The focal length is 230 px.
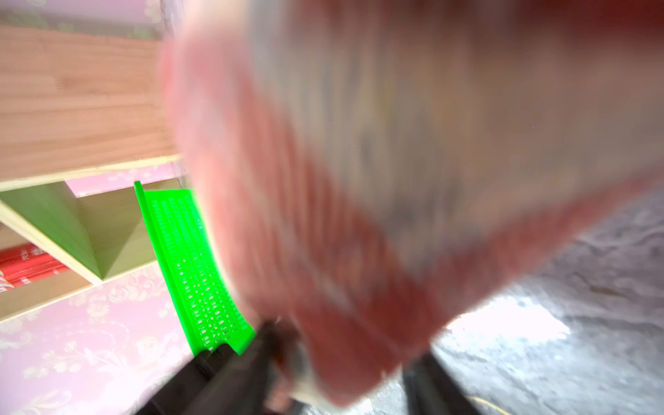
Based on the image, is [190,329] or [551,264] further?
[190,329]

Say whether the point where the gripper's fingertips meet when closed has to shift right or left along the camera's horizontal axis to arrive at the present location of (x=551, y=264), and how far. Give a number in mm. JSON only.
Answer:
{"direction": "right", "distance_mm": 76}

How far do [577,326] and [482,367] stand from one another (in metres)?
0.048

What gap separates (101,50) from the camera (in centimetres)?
31.4

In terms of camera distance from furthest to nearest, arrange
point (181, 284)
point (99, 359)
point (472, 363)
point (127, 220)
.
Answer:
point (99, 359) > point (127, 220) > point (181, 284) > point (472, 363)

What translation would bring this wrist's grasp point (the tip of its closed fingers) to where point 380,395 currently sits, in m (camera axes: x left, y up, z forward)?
(-0.038, -0.090, 0.088)

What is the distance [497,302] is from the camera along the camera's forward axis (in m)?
0.098

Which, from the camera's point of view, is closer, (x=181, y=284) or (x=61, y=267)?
(x=181, y=284)

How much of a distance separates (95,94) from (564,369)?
1.525ft

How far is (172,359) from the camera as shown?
72.5 centimetres

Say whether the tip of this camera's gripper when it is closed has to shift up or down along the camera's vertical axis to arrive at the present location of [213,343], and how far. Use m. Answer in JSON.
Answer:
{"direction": "down", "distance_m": 0.105}

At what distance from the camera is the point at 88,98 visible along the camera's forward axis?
0.280 m

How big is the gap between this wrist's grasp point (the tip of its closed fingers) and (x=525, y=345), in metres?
0.078

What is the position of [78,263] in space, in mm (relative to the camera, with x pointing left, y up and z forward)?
(433, -94, 397)

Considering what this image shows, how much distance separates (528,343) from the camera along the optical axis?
94 mm

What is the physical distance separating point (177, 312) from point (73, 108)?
0.252 meters

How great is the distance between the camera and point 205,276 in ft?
1.041

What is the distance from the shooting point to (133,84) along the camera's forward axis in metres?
0.315

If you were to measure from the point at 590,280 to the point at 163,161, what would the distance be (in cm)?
38.4

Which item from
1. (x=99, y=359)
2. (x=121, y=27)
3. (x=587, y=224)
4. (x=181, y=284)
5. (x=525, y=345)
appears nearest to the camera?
(x=587, y=224)

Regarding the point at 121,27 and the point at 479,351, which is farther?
the point at 121,27

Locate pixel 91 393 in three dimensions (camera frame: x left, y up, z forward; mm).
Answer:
(645, -474, 625)

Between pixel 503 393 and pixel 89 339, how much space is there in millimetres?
981

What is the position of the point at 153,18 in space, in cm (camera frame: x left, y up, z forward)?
(28.3, 27.2, 36.7)

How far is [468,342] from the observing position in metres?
0.114

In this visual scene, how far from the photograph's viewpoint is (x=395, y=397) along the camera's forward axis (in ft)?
0.558

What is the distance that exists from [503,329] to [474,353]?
0.074ft
